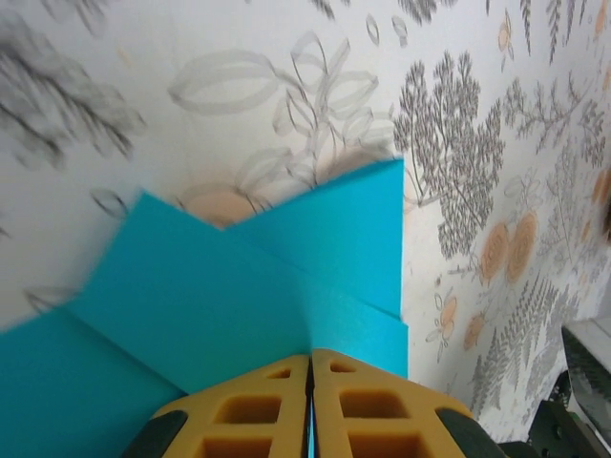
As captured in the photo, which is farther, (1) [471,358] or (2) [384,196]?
(1) [471,358]

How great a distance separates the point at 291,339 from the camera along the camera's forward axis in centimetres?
8.5

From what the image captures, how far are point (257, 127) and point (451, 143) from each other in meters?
0.076

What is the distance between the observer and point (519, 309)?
0.230 m

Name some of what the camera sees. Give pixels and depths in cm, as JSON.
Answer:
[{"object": "table", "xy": [476, 142], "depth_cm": 13.2}]

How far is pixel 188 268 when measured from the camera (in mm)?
65

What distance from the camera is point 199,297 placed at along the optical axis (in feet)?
0.221

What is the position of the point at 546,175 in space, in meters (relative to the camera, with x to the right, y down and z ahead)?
(0.132, -0.029, 0.201)

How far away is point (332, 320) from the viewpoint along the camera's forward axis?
0.308ft

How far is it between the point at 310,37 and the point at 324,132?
0.018 meters

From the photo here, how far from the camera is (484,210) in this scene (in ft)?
0.499

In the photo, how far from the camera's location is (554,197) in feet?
0.732

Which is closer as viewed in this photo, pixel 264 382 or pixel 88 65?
pixel 88 65

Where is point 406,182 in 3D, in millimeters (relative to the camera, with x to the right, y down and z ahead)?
(30, -13, 107)

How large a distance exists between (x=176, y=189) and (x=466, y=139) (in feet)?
0.339

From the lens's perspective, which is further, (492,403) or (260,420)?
(492,403)

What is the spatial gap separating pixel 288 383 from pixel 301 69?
61 mm

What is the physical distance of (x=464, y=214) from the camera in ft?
0.458
